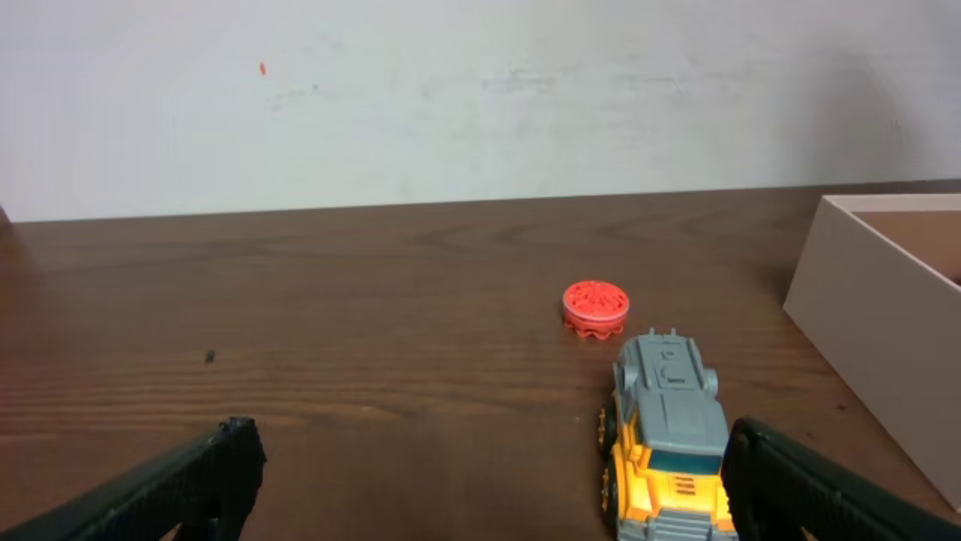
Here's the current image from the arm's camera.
Input: If I tell someone to run a cable straight from the camera to one object, which needs more cable, the truck at 668,435 or the orange disc at 599,308?
(A) the orange disc
(B) the truck
Output: A
Input: With only the camera's flash as light, would the orange disc at 599,308 receive more flash light than the truck at 668,435?
(A) no
(B) yes
Output: A
